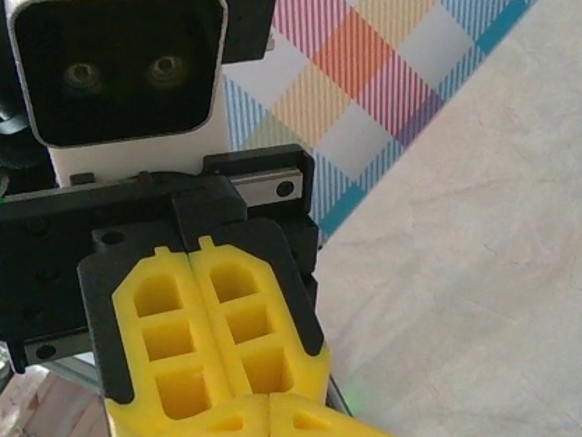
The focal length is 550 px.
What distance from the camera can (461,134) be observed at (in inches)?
26.62

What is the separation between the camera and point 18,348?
0.516ft

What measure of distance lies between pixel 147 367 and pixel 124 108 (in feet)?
0.200

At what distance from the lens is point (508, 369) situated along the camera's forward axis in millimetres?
454

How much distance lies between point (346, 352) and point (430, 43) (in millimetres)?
448

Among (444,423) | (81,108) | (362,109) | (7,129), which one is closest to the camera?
(81,108)

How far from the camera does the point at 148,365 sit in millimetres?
112

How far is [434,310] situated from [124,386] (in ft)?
1.563

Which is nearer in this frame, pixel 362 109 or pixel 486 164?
pixel 486 164

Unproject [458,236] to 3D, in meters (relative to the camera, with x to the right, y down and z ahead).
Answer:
(0.174, 0.019, 0.582)

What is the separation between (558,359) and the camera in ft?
1.405

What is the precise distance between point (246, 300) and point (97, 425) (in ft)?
2.877

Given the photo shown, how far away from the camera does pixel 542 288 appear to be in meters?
0.475

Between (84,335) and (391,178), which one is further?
(391,178)

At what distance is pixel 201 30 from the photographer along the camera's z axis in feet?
0.377

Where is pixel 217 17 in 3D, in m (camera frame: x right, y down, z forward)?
(-0.015, -0.042, 0.113)

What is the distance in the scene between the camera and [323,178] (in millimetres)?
812

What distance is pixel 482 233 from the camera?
55.9cm

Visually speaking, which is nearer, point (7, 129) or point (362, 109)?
point (7, 129)

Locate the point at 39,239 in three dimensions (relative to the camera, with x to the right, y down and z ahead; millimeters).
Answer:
(-65, 5, 138)

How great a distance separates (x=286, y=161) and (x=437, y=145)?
0.562 metres

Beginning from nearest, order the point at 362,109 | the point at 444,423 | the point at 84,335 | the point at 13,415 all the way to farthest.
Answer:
the point at 84,335 → the point at 444,423 → the point at 362,109 → the point at 13,415

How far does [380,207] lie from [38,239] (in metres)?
0.608
